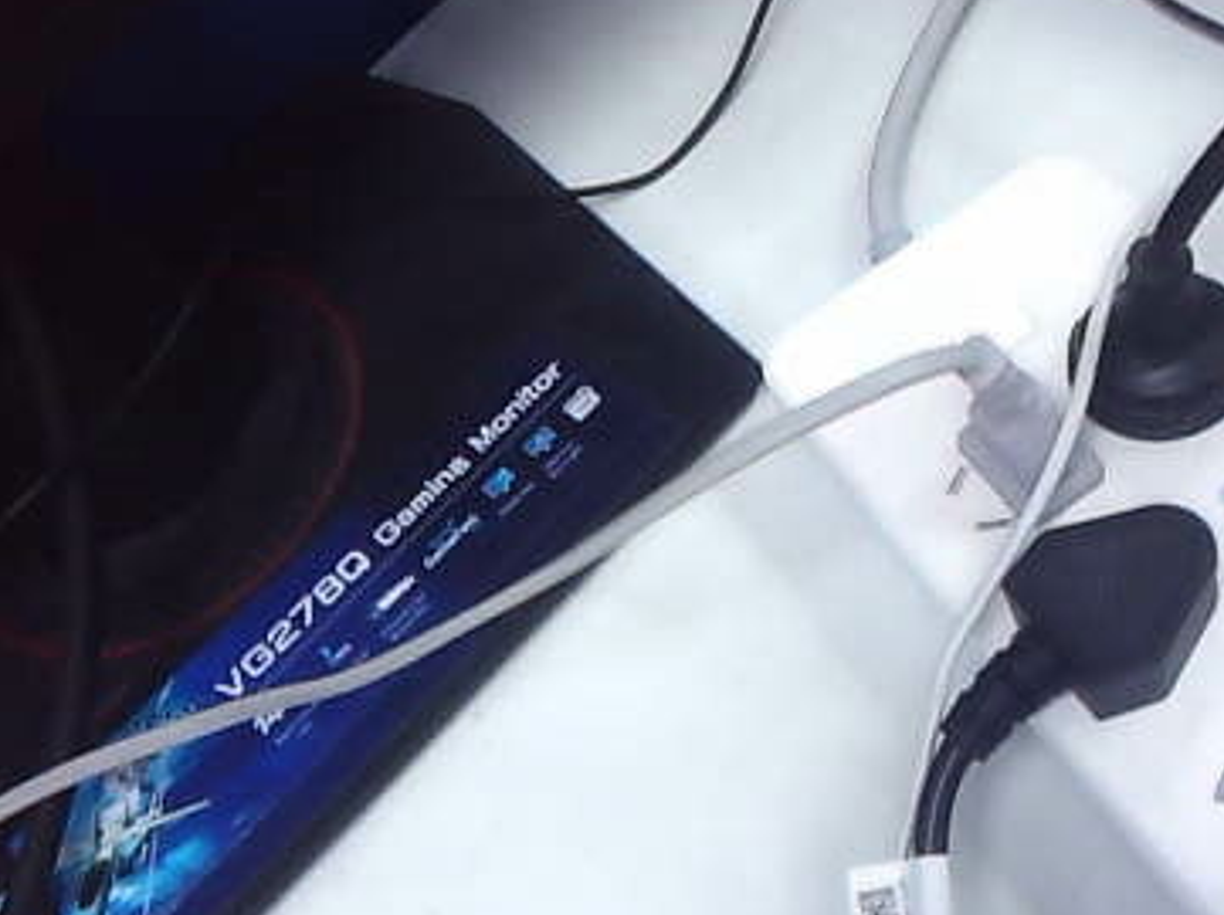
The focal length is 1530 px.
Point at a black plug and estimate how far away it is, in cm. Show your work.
Pixel: (1178, 360)
Edge pixels: (1159, 438), (1199, 277)
Size in pixels = sqrt((1199 - 1159)^2 + (438 - 277)^2) = 166 px
Physical size: about 3.4 cm
Distance = focal length * physical size / size in pixels = 1530 * 3.4 / 166 = 31.3 cm
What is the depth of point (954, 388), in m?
0.34
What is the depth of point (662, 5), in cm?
46.2
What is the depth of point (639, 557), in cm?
37.0
